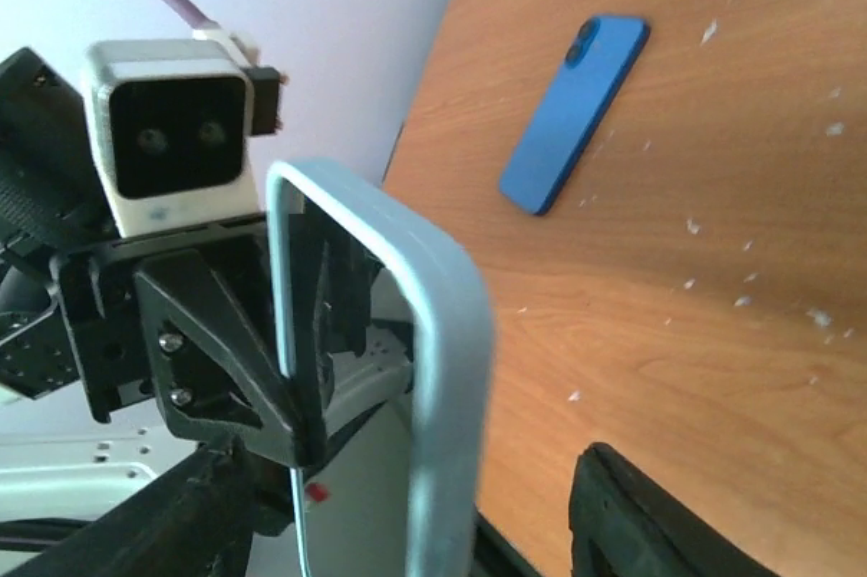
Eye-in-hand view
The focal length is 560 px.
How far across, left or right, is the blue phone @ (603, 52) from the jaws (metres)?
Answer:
right: 0.13 metres
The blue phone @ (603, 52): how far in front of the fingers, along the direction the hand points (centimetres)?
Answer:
35 centimetres
